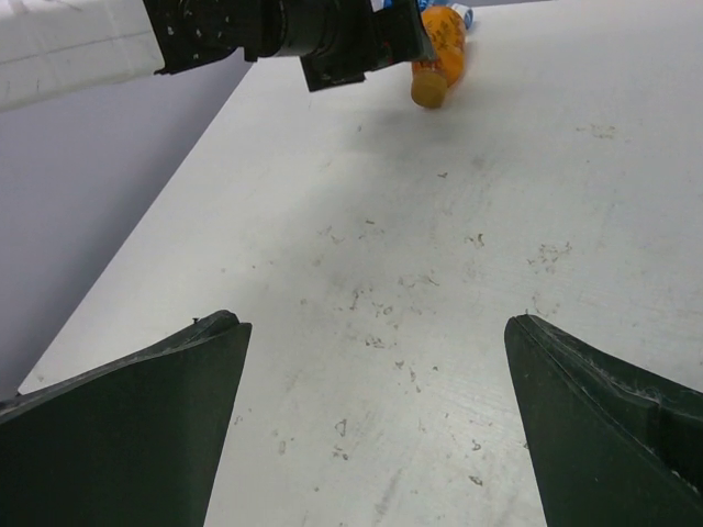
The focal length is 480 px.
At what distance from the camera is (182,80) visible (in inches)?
30.65

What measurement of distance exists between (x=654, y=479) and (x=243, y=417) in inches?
17.19

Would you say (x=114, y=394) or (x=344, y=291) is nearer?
(x=114, y=394)

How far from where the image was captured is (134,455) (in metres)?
0.09

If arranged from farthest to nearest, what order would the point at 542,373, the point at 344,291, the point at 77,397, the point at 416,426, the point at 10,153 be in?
the point at 10,153 → the point at 344,291 → the point at 416,426 → the point at 542,373 → the point at 77,397

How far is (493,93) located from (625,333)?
31.1cm

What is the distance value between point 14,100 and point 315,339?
11.64 inches

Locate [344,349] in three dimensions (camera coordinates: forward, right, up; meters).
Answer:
(0.447, -0.006, -0.080)

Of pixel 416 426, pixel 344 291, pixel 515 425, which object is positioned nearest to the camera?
pixel 515 425

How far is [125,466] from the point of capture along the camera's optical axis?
0.08 m

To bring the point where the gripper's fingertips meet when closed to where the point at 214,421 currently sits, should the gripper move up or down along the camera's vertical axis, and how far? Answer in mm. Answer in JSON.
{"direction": "down", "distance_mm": 23}

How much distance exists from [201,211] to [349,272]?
281 millimetres

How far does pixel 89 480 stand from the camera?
0.07 meters

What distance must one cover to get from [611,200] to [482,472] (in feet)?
0.82

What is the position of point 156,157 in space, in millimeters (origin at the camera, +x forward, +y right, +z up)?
(771, -305, 167)

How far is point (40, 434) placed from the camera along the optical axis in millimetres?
63

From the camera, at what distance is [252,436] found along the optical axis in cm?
44.7

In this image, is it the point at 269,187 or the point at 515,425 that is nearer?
the point at 515,425

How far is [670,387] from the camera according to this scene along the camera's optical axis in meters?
0.08

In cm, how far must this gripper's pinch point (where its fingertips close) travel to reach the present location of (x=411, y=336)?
28.0

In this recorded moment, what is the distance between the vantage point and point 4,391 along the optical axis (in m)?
0.68

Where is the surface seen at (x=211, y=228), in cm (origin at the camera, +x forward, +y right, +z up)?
(63.9, -18.2, 4.5)

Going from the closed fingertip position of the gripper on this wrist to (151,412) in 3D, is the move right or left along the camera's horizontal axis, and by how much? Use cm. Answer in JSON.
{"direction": "left", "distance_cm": 4.5}

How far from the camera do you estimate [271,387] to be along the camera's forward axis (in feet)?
1.52

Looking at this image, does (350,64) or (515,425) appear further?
(350,64)

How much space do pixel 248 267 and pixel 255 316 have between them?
2.81 inches

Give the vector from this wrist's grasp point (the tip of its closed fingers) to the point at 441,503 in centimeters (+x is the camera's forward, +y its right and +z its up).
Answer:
(19.2, 5.8, -15.6)
